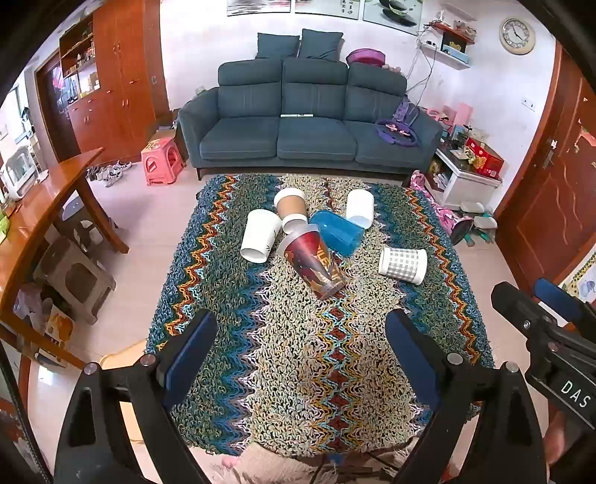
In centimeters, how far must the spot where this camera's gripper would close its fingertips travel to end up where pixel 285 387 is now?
23.2

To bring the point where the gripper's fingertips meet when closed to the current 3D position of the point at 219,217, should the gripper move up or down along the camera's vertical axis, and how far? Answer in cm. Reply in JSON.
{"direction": "up", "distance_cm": 10.8}

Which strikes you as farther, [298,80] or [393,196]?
[298,80]

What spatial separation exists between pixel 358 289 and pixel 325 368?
0.157 meters

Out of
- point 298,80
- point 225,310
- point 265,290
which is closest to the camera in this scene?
point 225,310

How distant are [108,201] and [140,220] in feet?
2.108

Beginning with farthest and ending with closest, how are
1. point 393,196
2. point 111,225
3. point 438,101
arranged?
point 438,101 → point 111,225 → point 393,196

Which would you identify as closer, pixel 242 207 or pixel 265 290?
pixel 265 290

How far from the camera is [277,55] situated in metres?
1.456

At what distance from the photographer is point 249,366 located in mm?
309

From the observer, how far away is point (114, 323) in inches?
36.21

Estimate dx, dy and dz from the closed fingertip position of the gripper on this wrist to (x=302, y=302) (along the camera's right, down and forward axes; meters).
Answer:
(0.006, 0.056, 0.256)

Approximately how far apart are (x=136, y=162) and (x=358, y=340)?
273.6cm

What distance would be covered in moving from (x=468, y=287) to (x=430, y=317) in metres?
0.152

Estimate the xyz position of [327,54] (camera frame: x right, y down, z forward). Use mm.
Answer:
(242, -1675, 1430)

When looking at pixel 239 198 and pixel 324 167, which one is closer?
pixel 239 198

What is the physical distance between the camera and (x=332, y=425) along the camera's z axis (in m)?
0.254

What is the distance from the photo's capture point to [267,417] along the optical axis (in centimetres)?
25.8

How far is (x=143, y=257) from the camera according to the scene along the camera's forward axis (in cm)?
120.5

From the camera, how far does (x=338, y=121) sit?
1741 millimetres

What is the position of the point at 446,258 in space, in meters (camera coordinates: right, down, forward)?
(0.357, 0.023, 0.472)

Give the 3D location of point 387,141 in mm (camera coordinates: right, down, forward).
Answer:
(653, -795, 1478)

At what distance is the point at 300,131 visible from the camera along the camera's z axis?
5.076 ft

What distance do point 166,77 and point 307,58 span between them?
1436mm

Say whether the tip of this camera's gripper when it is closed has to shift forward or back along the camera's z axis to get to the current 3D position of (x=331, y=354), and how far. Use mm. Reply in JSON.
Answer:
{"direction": "forward", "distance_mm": 198}

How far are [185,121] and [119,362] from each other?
4.983 ft

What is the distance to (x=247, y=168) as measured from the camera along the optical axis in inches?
63.90
